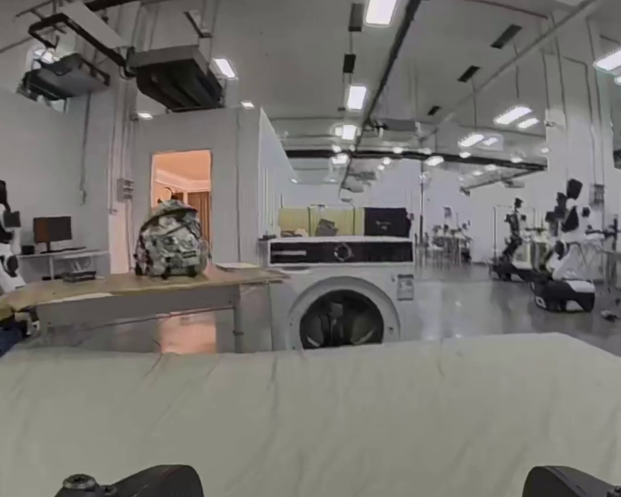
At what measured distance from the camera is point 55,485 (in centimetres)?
36.9

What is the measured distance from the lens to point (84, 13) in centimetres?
325.1

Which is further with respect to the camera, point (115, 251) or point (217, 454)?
point (115, 251)

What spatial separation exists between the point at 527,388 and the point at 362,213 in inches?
298.80

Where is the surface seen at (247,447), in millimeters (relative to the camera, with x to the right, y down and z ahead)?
(-101, 288, 504)

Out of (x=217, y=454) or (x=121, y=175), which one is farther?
(x=121, y=175)

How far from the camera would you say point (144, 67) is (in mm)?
4913

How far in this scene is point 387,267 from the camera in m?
1.483

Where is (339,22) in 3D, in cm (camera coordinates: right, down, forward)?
(44.9, -455.2, 681.2)

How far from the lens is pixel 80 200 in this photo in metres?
5.658

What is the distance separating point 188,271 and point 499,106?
838.9cm

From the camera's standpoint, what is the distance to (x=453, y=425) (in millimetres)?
521

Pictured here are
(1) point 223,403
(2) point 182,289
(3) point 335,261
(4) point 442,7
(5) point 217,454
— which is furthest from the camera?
(4) point 442,7

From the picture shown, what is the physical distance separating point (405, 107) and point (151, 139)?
5511 millimetres

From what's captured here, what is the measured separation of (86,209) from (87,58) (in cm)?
243.9

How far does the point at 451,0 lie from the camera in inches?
220.30

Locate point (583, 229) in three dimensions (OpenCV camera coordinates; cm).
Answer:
(302.7, -30.6, 350.4)

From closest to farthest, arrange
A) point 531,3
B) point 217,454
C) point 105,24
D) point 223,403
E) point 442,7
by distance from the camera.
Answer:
1. point 217,454
2. point 223,403
3. point 105,24
4. point 531,3
5. point 442,7

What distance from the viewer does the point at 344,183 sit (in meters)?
7.902

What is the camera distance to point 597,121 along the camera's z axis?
529.4cm

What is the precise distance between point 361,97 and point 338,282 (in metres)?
6.498

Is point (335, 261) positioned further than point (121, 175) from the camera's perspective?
No

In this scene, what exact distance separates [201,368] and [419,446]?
0.556m
